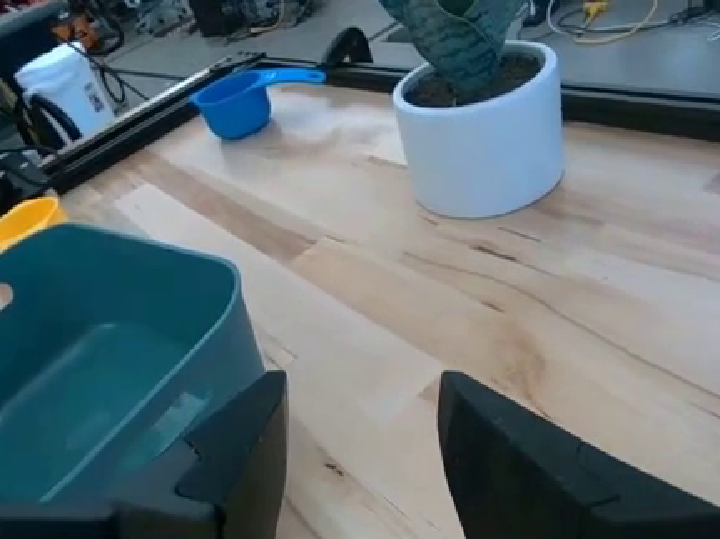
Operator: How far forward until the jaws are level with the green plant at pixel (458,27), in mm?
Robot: Still 234 millimeters.
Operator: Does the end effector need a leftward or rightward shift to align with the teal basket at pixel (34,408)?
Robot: left
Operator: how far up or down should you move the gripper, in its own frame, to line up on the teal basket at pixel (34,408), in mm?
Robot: Move the gripper 124 millimeters down.
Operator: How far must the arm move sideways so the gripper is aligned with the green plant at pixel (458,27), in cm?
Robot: Estimate: 6.7 centimeters right.
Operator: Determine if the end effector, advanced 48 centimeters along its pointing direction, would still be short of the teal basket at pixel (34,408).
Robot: no
